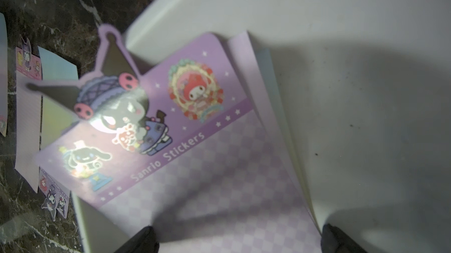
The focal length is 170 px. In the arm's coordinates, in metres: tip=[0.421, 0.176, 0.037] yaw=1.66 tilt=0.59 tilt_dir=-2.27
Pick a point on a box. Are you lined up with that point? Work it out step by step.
Box: pixel (377, 107)
Where the gripper would land: (239, 231)
Offset right in the image ≈ 0.065 m
Offset up in the image ≈ 0.064 m
Image right, in the arm's axes = (cos(yaw), sin(yaw)) = (cos(1.66), sin(1.66)) = (-0.089, 0.996)
Image up, in the arm's axes = (-sin(yaw), cos(yaw)) = (-0.996, -0.089)
Move = offset right · image right + offset up · image up = 0.065 · (-0.089, 0.996) + 0.064 · (-0.996, -0.089) = (-0.070, 0.059) m
Goal = tip + move = (0.421, 0.176) + (-0.070, 0.059) = (0.351, 0.235) m
Distance to move = √((-0.070)² + 0.059²) = 0.092 m
Lined up (within 0.02 m)? 0.092 ≥ 0.02, so no
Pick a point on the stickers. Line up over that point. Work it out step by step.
Stickers: pixel (208, 180)
Where the gripper would land: (239, 231)
Offset right in the image ≈ -0.013 m
Offset up in the image ≈ 0.028 m
Image right, in the arm's axes = (cos(yaw), sin(yaw)) = (cos(1.66), sin(1.66)) = (-0.089, 0.996)
Image up, in the arm's axes = (-sin(yaw), cos(yaw)) = (-0.996, -0.089)
Move = offset right · image right + offset up · image up = -0.013 · (-0.089, 0.996) + 0.028 · (-0.996, -0.089) = (-0.027, -0.015) m
Goal = tip + move = (0.421, 0.176) + (-0.027, -0.015) = (0.394, 0.161) m
Distance to move = √((-0.027)² + (-0.015)²) = 0.031 m
Lined up already (within 0.02 m)? 0.031 ≥ 0.02, so no
